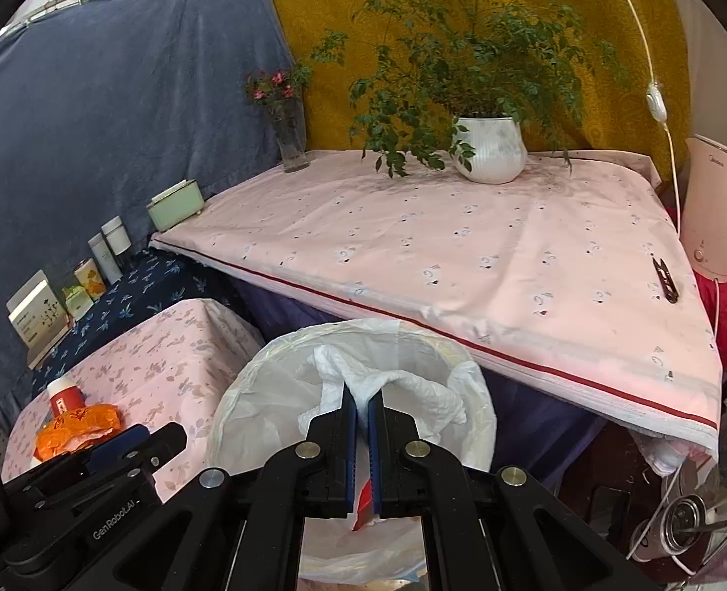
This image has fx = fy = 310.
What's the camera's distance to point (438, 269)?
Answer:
13.5 inches.
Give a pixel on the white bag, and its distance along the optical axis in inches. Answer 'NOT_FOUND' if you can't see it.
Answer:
(412, 383), 5.0 inches
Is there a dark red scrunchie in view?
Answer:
no
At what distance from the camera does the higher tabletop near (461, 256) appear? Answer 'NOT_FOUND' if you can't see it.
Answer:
Roughly 14.1 inches from the viewpoint.
